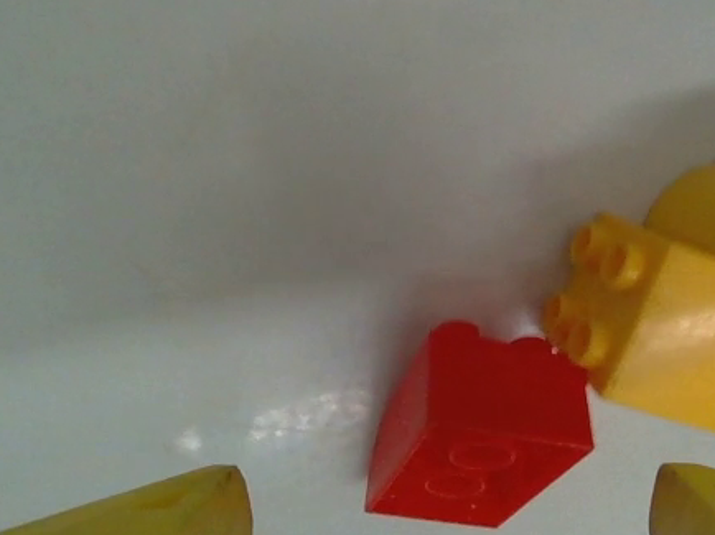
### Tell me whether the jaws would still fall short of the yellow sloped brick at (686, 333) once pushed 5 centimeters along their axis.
No.

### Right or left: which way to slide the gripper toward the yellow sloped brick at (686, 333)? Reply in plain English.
With respect to the fingers, the yellow sloped brick at (686, 333) is located on the right.

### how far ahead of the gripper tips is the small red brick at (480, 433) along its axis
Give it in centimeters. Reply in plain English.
To be level with the small red brick at (480, 433), the gripper must still advance 2.0 centimeters.

